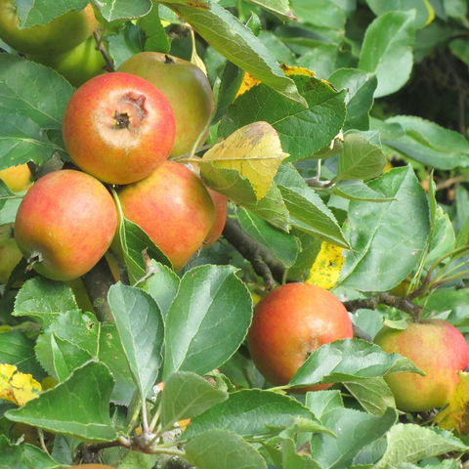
Q: The yellow leaf at <249, 155> is how far from the camera? (Unit: inches)
A: 31.1 inches
Q: In this picture, how far from the camera is the apple cluster? (Unit: inches)
A: 31.2 inches
Q: Is it pixel <392, 232> or the green leaf at <250, 414> that's closer to the camera?
A: The green leaf at <250, 414>
